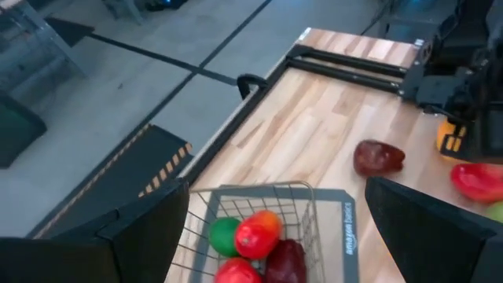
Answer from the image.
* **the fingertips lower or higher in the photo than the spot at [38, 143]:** lower
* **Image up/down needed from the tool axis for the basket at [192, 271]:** down
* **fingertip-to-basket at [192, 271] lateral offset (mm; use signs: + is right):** -124
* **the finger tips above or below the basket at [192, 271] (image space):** above
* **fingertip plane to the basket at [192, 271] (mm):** 265
